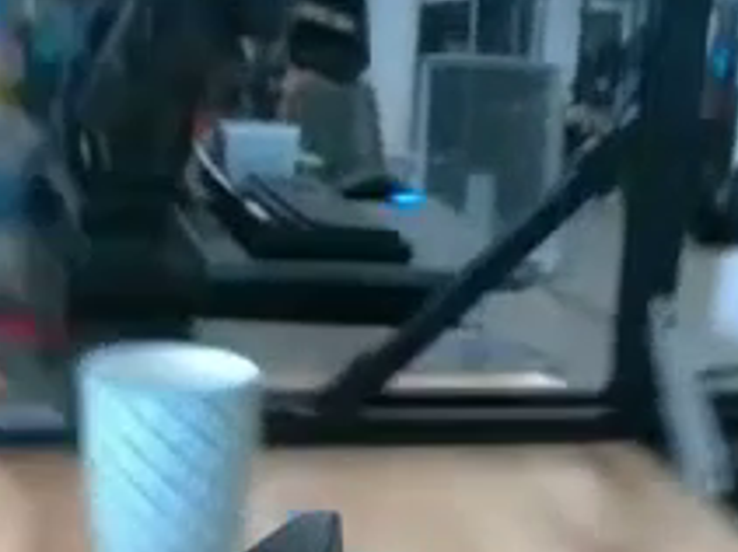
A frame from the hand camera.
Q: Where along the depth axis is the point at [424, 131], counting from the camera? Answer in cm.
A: 352.7 centimetres
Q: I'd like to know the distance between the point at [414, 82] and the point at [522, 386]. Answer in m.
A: 2.778 metres
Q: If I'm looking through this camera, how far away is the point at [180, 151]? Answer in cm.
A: 69.8 centimetres
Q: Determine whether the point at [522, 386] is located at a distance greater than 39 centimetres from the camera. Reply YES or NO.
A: YES
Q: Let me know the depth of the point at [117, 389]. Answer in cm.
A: 50.8 centimetres
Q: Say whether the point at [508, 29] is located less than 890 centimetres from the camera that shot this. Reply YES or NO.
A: YES
